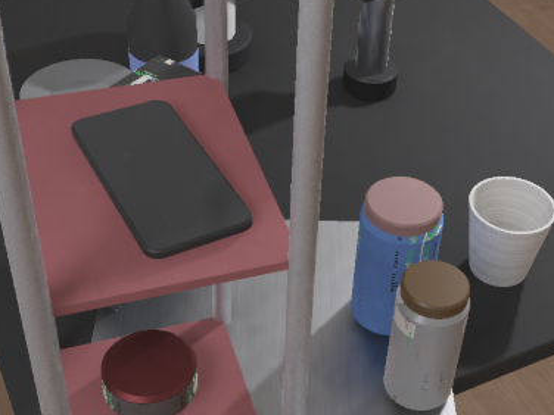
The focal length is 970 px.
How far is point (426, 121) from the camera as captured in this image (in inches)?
49.10

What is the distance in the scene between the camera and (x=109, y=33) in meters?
1.39

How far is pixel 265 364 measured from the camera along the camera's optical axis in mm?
935

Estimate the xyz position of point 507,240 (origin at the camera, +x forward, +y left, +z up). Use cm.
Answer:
(96.4, -23.3, -3.4)

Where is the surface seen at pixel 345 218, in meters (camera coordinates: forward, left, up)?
(1.101, -0.078, -0.013)

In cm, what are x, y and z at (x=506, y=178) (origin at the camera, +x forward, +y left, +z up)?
(102.0, -24.5, 3.1)

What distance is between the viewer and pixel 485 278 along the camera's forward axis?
102.3 cm

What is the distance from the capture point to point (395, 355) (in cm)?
86.4

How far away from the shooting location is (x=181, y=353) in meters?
0.89

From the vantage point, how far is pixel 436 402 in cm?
88.6

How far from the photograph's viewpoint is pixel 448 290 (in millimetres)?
818

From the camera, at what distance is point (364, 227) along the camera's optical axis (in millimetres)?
894
